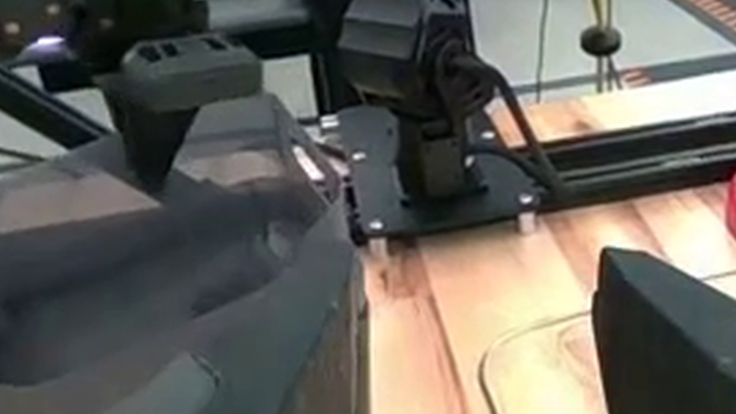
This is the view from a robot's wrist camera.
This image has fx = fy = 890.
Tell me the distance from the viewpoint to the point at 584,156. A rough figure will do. About 68 cm.
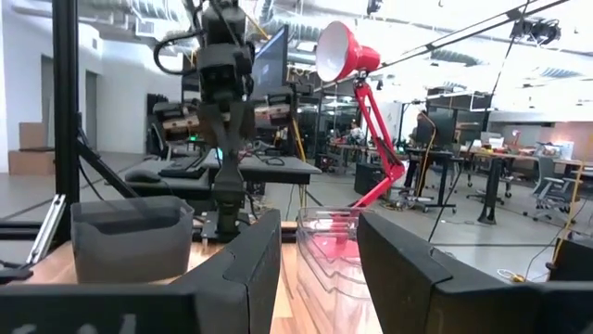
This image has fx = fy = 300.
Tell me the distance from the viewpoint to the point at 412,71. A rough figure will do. About 531 cm.
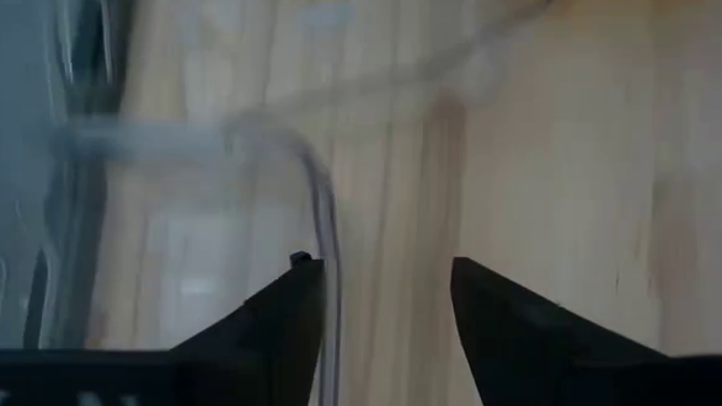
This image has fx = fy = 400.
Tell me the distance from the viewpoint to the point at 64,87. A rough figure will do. About 31 cm.
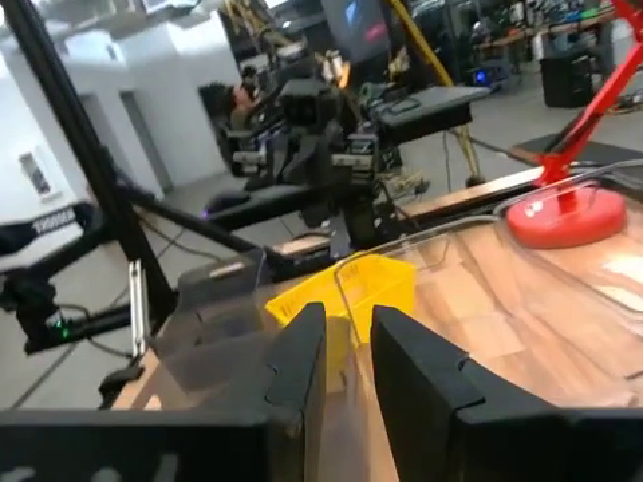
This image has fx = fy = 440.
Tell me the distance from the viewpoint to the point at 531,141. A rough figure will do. About 384 cm.
